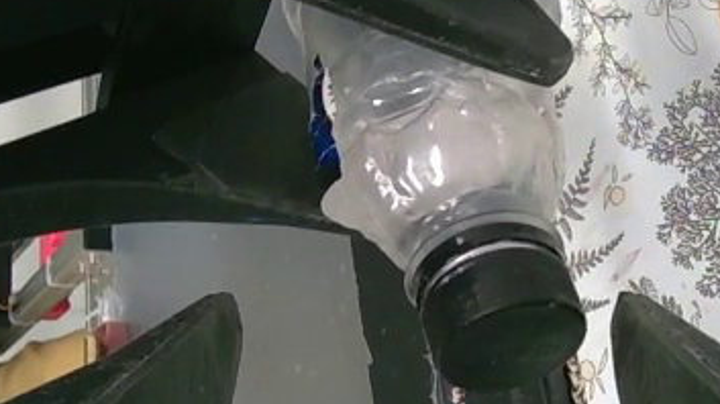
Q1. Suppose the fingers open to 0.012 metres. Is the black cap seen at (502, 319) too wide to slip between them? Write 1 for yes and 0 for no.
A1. 1

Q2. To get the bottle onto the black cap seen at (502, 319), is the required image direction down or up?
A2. down

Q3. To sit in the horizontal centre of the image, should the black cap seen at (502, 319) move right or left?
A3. left

